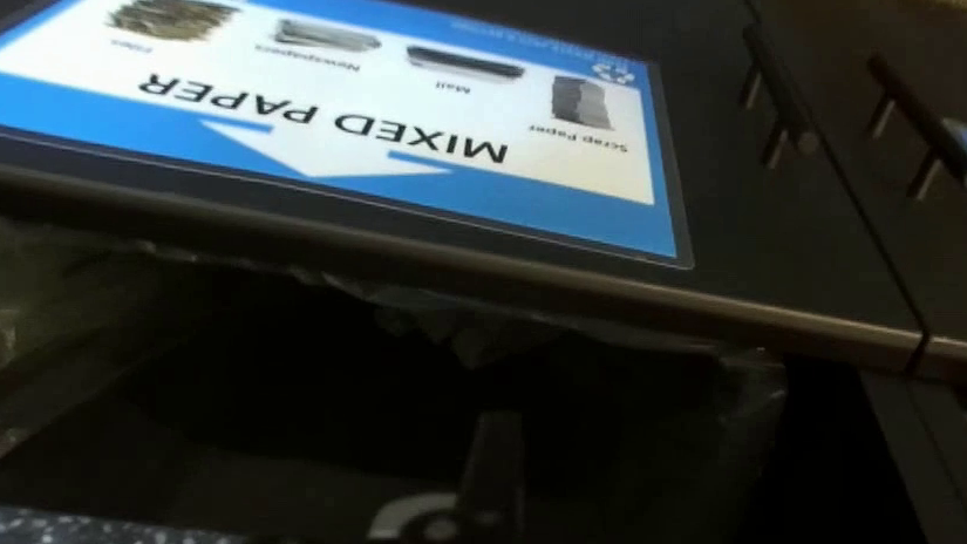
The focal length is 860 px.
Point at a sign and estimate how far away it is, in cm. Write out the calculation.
Location: (198, 65)
Edge pixels: (10, 26), (673, 166)
Size in the image = √((673 - 10)² + (166 - 26)²) = 678 px
Physical size ≈ 28.3 cm
Depth = focal length × physical size / size in the image = 860 × 28.3 / 678 = 35.9 cm
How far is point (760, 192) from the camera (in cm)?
39.3
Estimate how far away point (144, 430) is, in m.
0.415
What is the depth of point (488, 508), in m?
0.124
